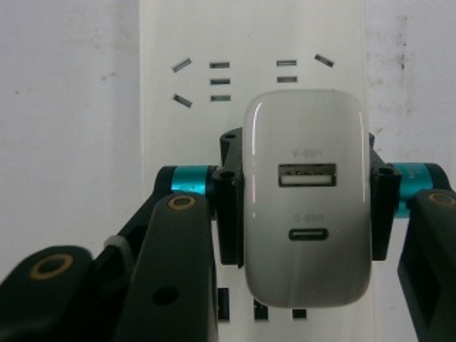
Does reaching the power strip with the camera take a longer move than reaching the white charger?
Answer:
Yes.
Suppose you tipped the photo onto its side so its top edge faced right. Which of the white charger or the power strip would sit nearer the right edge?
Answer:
The power strip.
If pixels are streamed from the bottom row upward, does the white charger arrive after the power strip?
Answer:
No.
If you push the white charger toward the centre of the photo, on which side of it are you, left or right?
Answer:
Right.
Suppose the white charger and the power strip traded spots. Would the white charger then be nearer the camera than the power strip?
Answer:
No.
